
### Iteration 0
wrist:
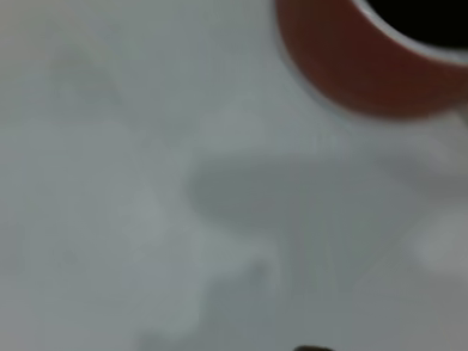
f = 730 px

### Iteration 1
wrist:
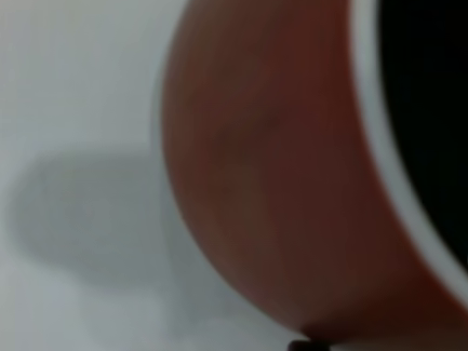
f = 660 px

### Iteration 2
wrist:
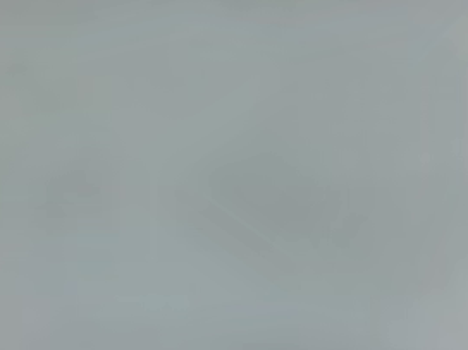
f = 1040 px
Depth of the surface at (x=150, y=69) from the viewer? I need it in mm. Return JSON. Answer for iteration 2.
{"result_mm": 448}
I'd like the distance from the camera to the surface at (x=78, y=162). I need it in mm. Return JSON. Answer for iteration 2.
{"result_mm": 441}
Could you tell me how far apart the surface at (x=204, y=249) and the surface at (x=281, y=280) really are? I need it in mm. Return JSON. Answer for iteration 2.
{"result_mm": 35}
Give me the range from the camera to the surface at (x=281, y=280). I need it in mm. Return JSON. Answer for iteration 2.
{"result_mm": 439}
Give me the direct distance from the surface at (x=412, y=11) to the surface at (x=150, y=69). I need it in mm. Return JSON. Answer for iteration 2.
{"result_mm": 116}
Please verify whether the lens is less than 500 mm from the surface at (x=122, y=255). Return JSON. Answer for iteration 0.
{"result": true}
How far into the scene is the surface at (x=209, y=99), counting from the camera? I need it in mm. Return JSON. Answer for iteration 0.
{"result_mm": 304}
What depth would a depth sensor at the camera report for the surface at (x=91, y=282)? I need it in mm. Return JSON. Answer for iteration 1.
{"result_mm": 160}
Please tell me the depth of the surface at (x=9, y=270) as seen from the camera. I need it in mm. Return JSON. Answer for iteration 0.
{"result_mm": 289}
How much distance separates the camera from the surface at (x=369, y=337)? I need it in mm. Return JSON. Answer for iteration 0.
{"result_mm": 304}
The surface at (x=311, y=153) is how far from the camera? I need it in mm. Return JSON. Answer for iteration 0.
{"result_mm": 307}
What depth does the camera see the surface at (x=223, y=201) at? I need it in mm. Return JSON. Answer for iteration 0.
{"result_mm": 302}
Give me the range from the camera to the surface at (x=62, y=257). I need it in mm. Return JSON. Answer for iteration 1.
{"result_mm": 158}
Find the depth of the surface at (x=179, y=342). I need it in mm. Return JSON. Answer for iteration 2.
{"result_mm": 432}
